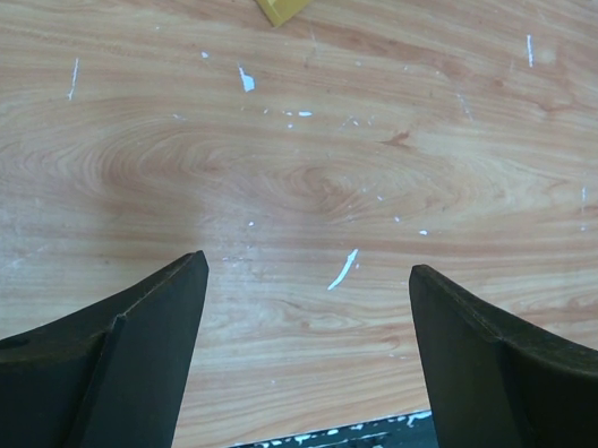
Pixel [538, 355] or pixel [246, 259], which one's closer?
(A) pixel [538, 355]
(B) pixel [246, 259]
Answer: (A)
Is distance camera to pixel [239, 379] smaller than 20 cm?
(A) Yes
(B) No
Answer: (B)
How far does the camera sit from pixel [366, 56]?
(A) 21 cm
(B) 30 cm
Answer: (B)
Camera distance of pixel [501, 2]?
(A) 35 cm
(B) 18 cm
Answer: (A)
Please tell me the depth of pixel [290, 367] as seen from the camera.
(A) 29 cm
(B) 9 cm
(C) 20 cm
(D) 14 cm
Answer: (A)
